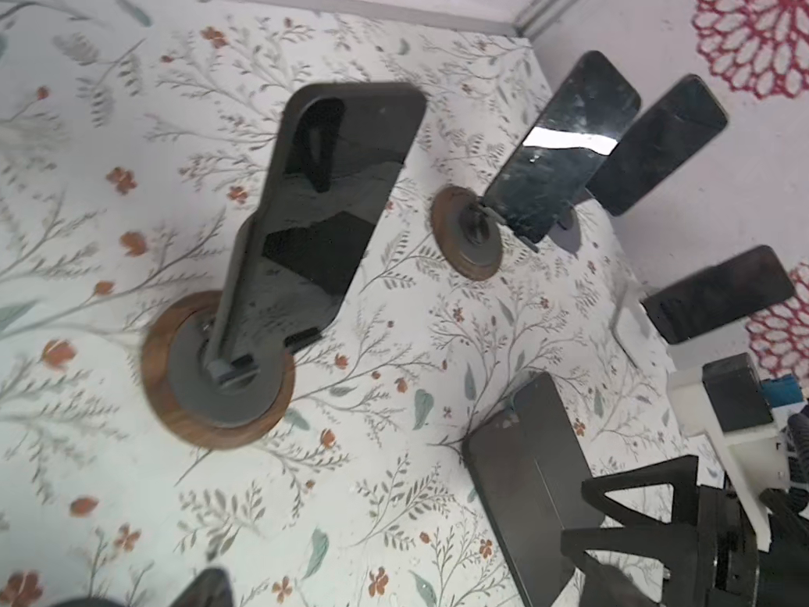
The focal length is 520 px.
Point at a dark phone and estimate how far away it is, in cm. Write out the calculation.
Pixel: (743, 285)
Edge pixels: (707, 268), (729, 322)
Size in pixels = sqrt((729 - 707)^2 + (322 - 268)^2) = 58 px
True size: about 6.6 cm
Depth = focal length * true size / size in pixels = 520 * 6.6 / 58 = 59.2 cm
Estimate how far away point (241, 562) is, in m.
0.302
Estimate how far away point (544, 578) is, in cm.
43.2
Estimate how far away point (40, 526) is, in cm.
25.2
